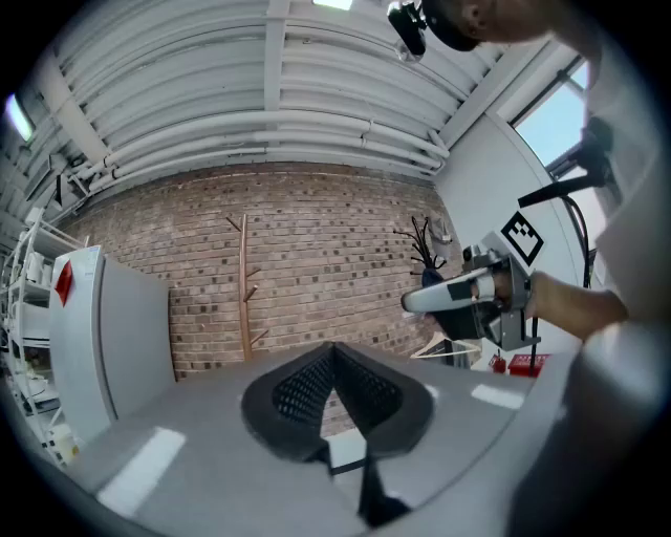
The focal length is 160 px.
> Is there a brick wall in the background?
Yes, there is.
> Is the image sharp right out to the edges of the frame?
No, the fisheye view goes dark at the corners and the right side looks blurry.
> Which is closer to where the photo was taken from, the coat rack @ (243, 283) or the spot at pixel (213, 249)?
coat rack @ (243, 283)
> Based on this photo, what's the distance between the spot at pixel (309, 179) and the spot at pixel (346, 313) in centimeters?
111.3
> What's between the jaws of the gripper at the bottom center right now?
Nothing, it's empty
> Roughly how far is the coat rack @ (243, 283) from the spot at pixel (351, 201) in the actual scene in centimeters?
105.7
